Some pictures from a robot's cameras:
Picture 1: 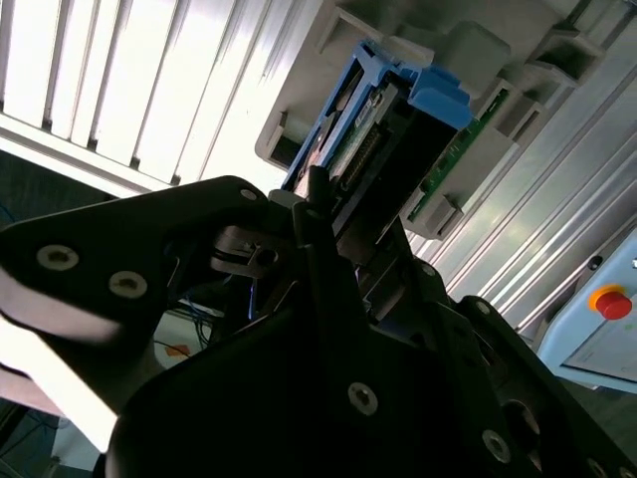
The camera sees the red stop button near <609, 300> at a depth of 0.40m.
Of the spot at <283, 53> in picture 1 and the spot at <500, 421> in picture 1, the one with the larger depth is the spot at <283, 53> in picture 1.
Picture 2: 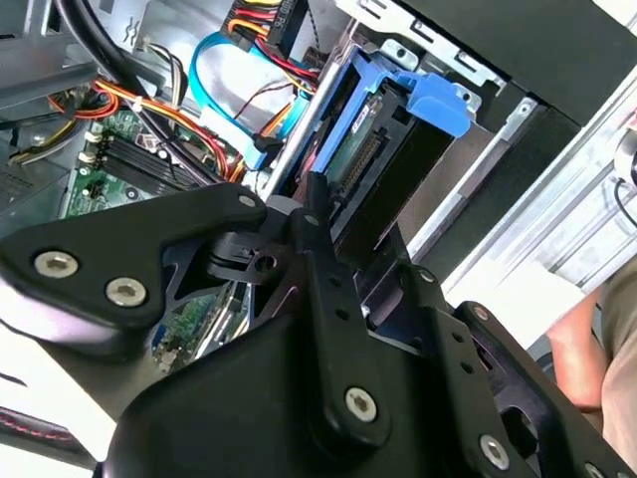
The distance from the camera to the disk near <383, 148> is 0.13m.
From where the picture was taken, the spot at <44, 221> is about 0.36m away.
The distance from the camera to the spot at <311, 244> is 0.11m.
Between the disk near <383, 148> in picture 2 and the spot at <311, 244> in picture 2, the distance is 0.04m.
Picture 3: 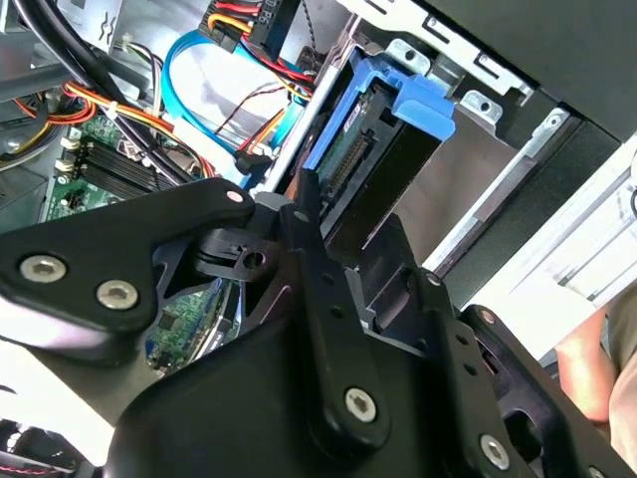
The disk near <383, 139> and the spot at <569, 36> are 0.07m apart.
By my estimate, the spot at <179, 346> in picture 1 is 1.43m from the camera.
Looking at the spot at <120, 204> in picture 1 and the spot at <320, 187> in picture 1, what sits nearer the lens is the spot at <120, 204> in picture 1.
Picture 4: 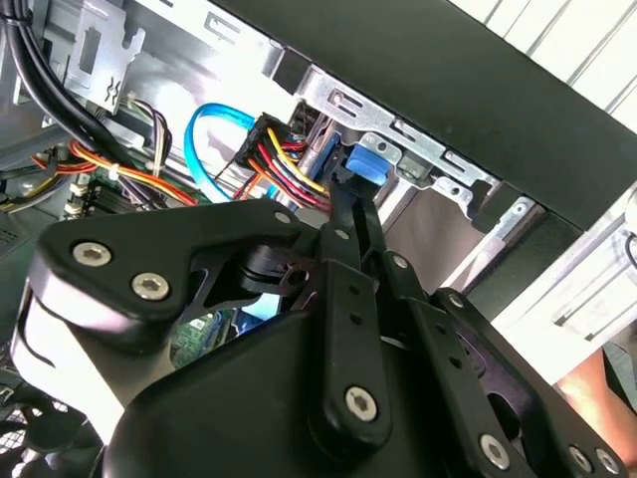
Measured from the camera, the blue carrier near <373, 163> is 0.16m away.
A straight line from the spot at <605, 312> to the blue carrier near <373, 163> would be 0.36m long.
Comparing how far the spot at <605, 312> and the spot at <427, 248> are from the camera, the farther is the spot at <605, 312>.
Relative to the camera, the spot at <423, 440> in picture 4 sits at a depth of 0.07m.
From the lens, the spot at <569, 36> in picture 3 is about 0.13m away.
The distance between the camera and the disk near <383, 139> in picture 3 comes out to 0.13m.
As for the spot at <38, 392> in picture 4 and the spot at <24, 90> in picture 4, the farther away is the spot at <38, 392> in picture 4.
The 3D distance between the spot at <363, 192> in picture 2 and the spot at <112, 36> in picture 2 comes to 0.23m.
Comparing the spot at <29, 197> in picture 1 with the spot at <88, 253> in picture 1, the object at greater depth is the spot at <29, 197> in picture 1.
